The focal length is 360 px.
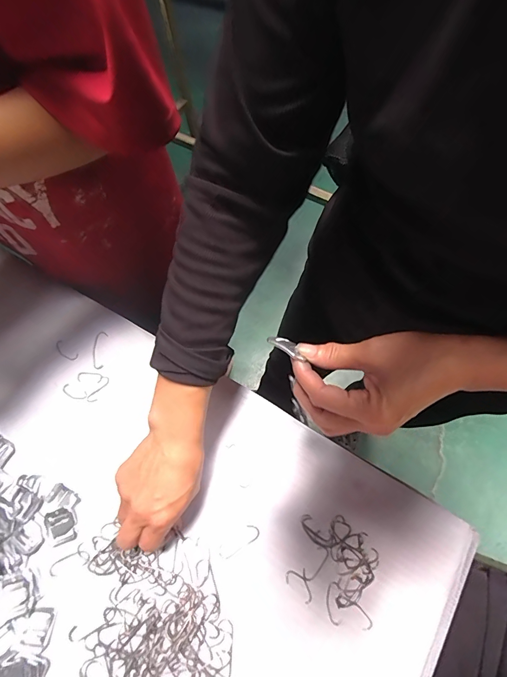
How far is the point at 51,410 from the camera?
42.6cm

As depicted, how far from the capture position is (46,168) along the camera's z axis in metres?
0.293

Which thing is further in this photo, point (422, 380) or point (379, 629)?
point (379, 629)

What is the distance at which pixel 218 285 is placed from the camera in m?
0.288

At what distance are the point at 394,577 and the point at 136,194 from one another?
19.11 inches

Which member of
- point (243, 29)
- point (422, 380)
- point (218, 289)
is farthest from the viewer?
point (218, 289)

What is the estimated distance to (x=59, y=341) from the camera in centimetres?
46.0

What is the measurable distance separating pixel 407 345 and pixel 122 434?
1.053ft

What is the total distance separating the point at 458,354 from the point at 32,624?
441 mm

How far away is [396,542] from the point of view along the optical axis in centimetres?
34.8

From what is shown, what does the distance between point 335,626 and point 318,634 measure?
0.055 ft

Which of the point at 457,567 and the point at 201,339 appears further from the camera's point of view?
the point at 457,567

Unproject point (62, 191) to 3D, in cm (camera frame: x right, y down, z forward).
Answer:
(-19.3, -14.9, 36.1)

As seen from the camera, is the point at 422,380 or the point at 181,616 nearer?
the point at 422,380

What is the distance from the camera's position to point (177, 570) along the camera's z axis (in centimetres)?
35.1

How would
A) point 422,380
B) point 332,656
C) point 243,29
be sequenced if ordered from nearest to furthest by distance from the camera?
point 243,29
point 422,380
point 332,656

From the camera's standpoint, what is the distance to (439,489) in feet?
3.448

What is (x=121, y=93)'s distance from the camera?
0.802ft

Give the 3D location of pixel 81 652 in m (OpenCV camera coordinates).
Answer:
(-0.157, 0.285, 0.325)

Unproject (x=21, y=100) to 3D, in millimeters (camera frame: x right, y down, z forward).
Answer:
(-168, -172, 258)

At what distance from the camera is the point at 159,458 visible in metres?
0.314

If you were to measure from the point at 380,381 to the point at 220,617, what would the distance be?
27.4cm

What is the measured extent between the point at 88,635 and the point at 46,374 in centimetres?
27.7
